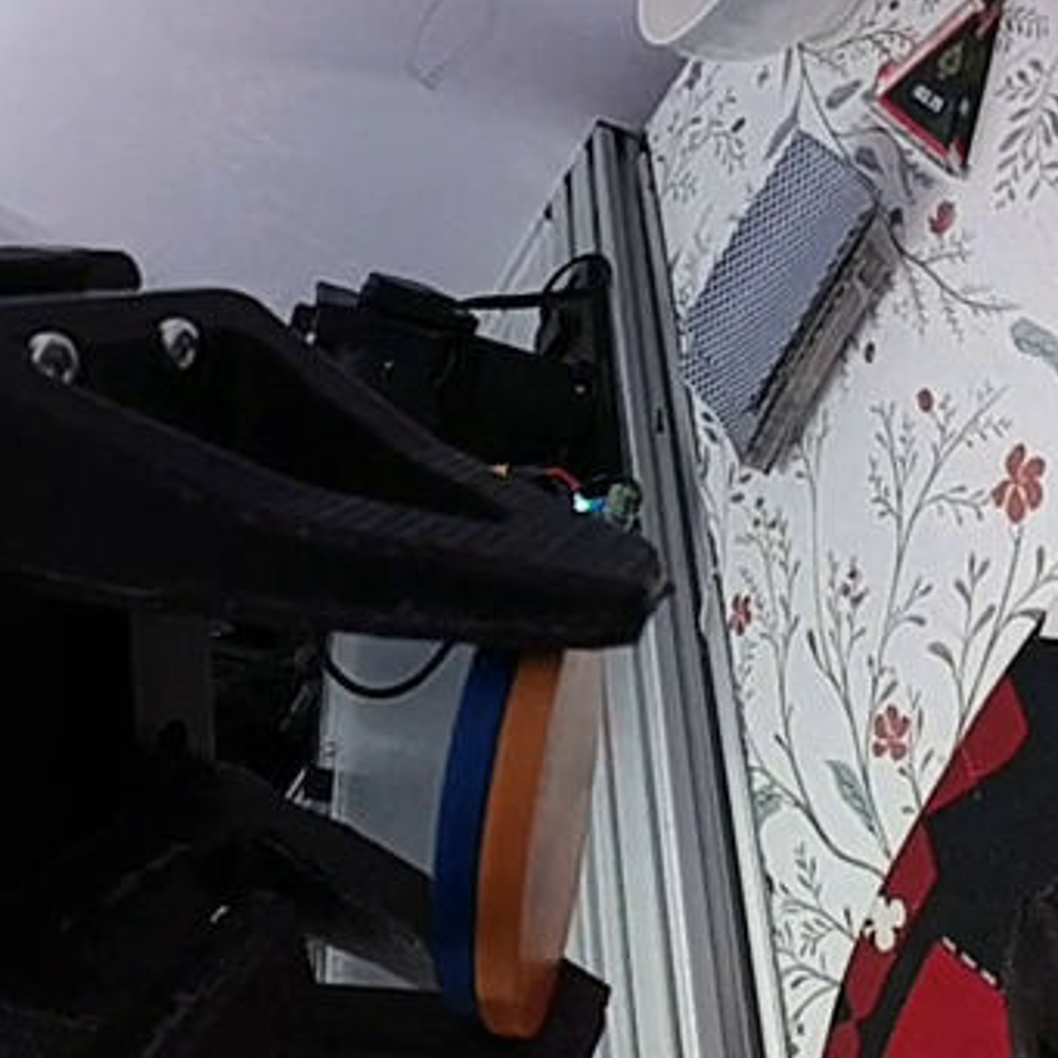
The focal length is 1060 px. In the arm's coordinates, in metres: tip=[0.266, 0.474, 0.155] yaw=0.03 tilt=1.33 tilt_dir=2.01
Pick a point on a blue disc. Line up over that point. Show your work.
Blue disc: at (488, 690)
Where the gripper would land: (661, 949)
Offset right in the image ≈ 0.010 m (as if seen from straight overhead; perspective puts the point's pixel left of the landing spot)
Offset up in the image ≈ 0.020 m
Image right, in the arm's axes = (cos(yaw), sin(yaw)) = (cos(0.03), sin(0.03)) = (1.000, 0.030)
Image up, in the arm's axes = (-sin(yaw), cos(yaw)) = (-0.030, 1.000)
Move = offset right × image right + offset up × image up = 0.010 × (1.000, 0.030) + 0.020 × (-0.030, 1.000) = (0.009, 0.020) m
New position = tip + move = (0.266, 0.474) + (0.009, 0.020) = (0.275, 0.494) m
Length of the move = √(0.009² + 0.020²) = 0.022 m
Already lined up (within 0.02 m)? 0.022 ≥ 0.02, so no
